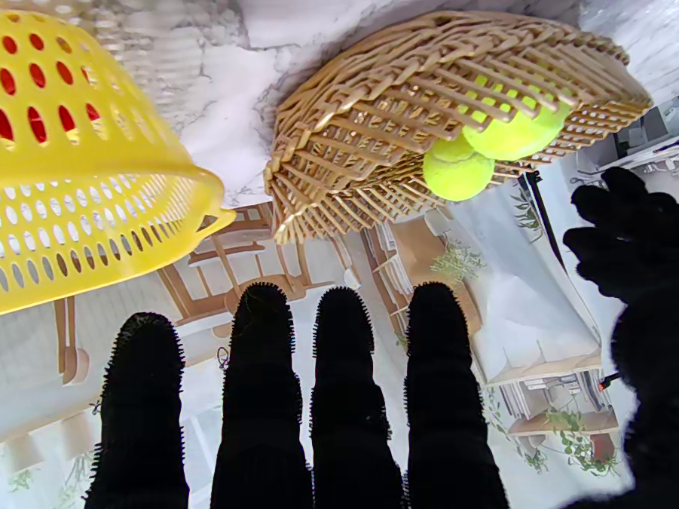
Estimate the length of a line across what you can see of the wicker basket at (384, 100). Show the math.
True span ≈ 22.6 cm
Opposite edges: (263, 174), (611, 41)
Apparent span = √((611 − 263)² + (174 − 41)²) = 373 px
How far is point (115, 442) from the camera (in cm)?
9.5
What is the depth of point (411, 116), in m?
0.20
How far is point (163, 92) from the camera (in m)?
0.20
